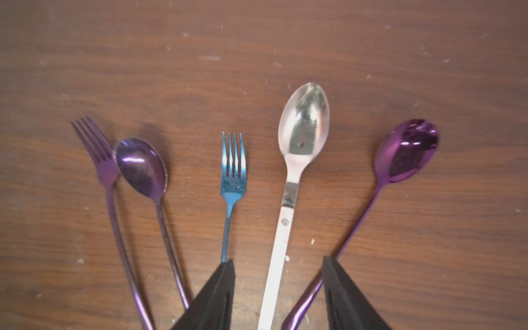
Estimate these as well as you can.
[request] Rotate the picture so its left edge becomes the top. Is the purple fork at (94, 141) now above or below the silver spoon at (305, 119)?
[reply] above
[request] Suppose the purple fork at (94, 141) slid a tiny bit left within the picture. Would its on-screen distance from the purple spoon at (407, 148) grow?
[reply] yes
[request] Which has fewer pixel columns between it and the image's right edge: the silver spoon at (305, 119) or the purple spoon at (407, 148)?
[reply] the purple spoon
